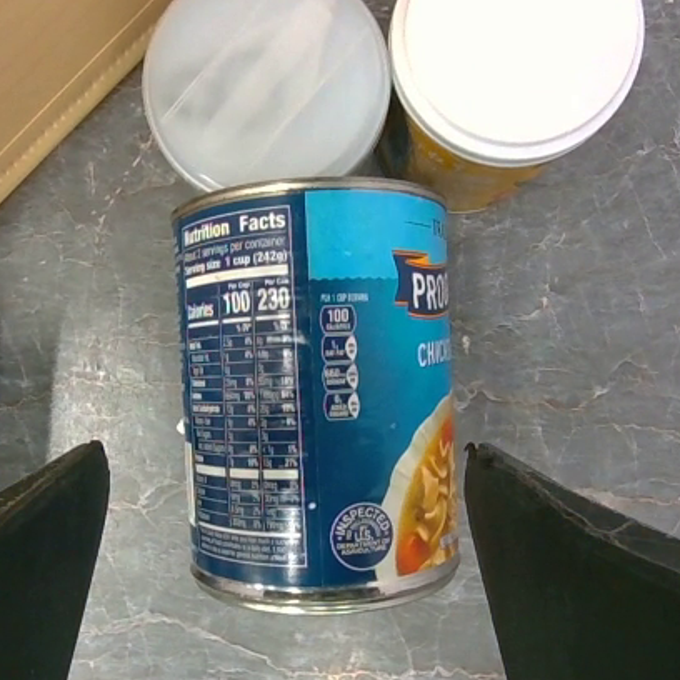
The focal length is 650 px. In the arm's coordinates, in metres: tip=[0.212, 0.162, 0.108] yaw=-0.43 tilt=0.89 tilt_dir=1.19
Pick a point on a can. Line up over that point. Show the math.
Can: pixel (312, 280)
Where the gripper would land: (287, 458)
Error right in the picture ≈ 0.006 m
Error up in the picture ≈ 0.045 m
Picture right, in the arm's axes = (cos(yaw), sin(yaw)) = (cos(-0.43), sin(-0.43)) = (0.909, -0.417)
Picture up, in the arm's axes = (-sin(yaw), cos(yaw)) = (0.417, 0.909)
Move = error right · picture right + error up · picture up = 0.006 · (0.909, -0.417) + 0.045 · (0.417, 0.909) = (0.024, 0.038) m
Goal = tip + move = (0.212, 0.162) + (0.024, 0.038) = (0.236, 0.200) m
Distance to move = √(0.024² + 0.038²) = 0.045 m
Lined up before the move (within 0.02 m)? 0.045 ≥ 0.02, so no
